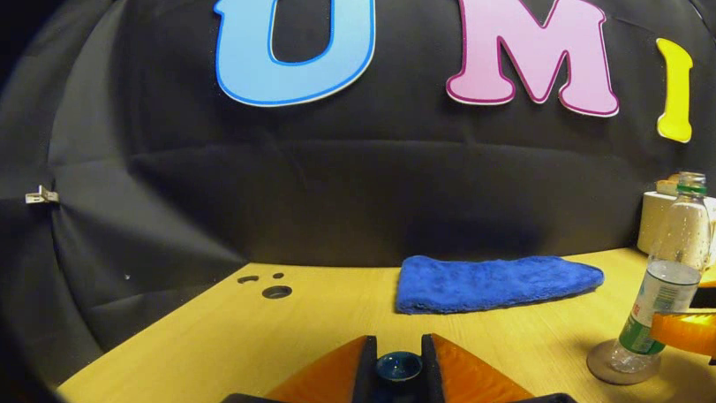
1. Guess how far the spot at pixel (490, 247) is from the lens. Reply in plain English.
The camera sees the spot at pixel (490, 247) at a depth of 514 mm.
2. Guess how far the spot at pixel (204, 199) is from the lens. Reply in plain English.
The camera sees the spot at pixel (204, 199) at a depth of 548 mm.
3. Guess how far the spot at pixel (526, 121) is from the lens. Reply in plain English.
The camera sees the spot at pixel (526, 121) at a depth of 412 mm.
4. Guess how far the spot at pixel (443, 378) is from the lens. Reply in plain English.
The camera sees the spot at pixel (443, 378) at a depth of 92 mm.
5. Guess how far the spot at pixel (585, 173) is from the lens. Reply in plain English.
The camera sees the spot at pixel (585, 173) at a depth of 421 mm.
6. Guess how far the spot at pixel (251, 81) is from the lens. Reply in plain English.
The camera sees the spot at pixel (251, 81) at a depth of 429 mm.
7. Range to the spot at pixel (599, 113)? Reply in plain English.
The spot at pixel (599, 113) is at a depth of 368 mm.
